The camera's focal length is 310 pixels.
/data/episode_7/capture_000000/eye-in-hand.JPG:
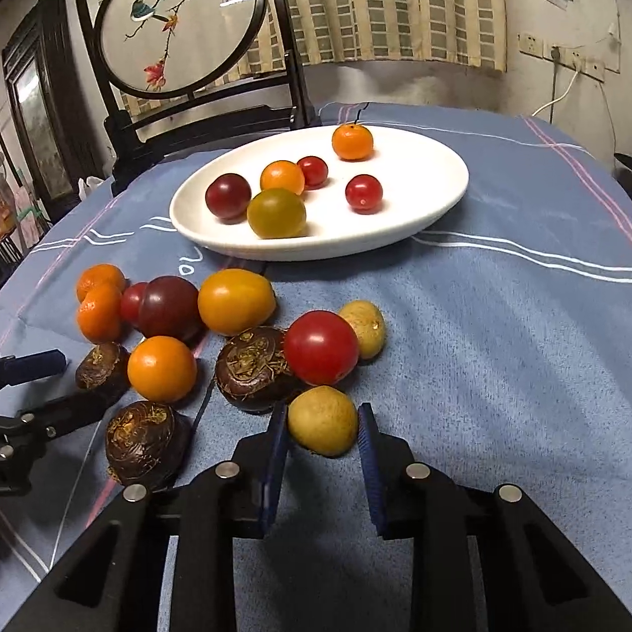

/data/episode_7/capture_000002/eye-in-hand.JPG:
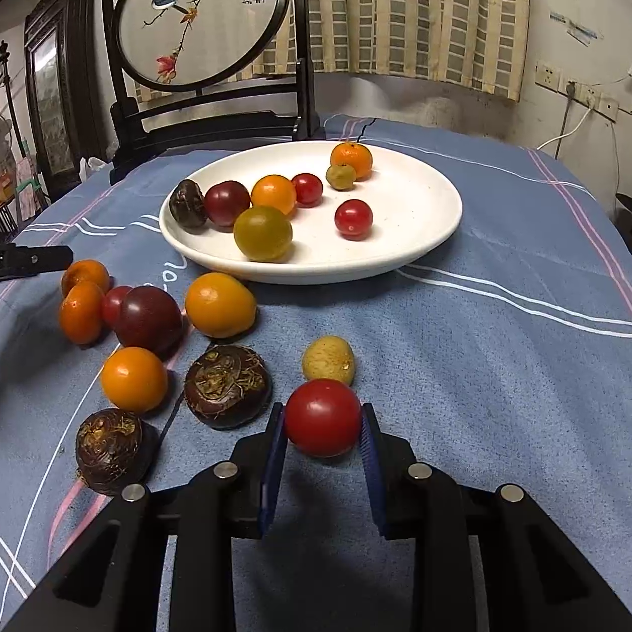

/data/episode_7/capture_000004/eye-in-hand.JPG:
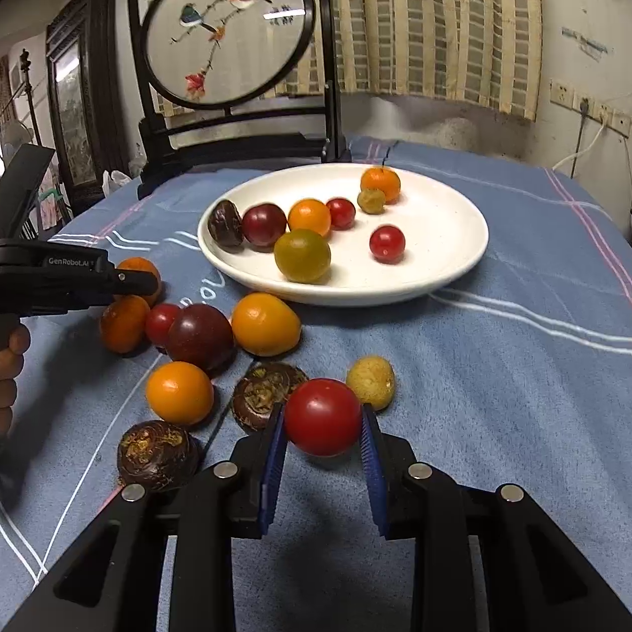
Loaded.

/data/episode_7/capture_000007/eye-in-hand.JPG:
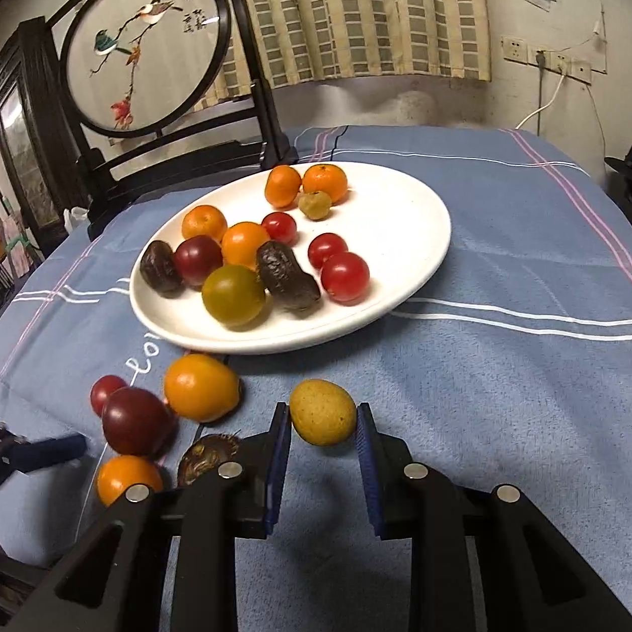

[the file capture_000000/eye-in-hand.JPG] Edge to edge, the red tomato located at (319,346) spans 3.0 centimeters.
